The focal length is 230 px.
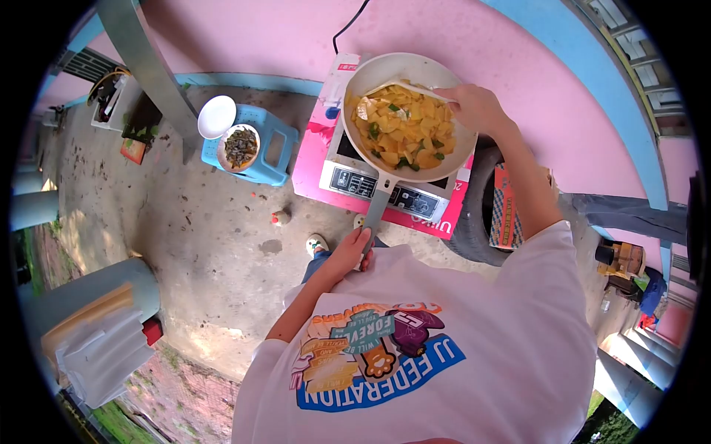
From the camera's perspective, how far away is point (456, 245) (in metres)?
1.226

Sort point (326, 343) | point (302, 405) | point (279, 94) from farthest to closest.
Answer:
point (279, 94)
point (326, 343)
point (302, 405)

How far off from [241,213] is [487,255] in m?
1.461

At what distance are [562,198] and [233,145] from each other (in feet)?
8.859

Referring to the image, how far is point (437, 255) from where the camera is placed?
1463 mm

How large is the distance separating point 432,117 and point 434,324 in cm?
48.0

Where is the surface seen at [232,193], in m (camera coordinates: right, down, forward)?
(-0.836, -0.235, 1.340)

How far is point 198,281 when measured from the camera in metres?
1.450

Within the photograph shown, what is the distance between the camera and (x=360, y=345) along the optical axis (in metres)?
0.252

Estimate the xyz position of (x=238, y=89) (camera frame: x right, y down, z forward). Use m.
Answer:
(-0.844, -0.978, 1.223)

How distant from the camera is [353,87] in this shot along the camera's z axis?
46.4 cm

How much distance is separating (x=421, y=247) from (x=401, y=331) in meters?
1.240

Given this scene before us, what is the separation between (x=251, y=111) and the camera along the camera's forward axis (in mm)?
797

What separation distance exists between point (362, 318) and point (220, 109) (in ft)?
3.211

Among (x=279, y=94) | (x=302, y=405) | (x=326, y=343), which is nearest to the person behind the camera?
(x=302, y=405)

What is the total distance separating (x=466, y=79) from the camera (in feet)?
2.191

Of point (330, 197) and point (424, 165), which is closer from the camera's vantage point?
point (424, 165)

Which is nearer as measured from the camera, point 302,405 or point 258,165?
point 302,405

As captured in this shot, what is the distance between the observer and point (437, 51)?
0.610 metres

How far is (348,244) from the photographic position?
45.0 centimetres

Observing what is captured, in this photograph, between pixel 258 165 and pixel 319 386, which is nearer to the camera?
pixel 319 386

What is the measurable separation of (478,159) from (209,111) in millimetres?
1231

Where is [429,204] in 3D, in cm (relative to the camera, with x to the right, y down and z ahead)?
(19.5, -6.7, 60.3)
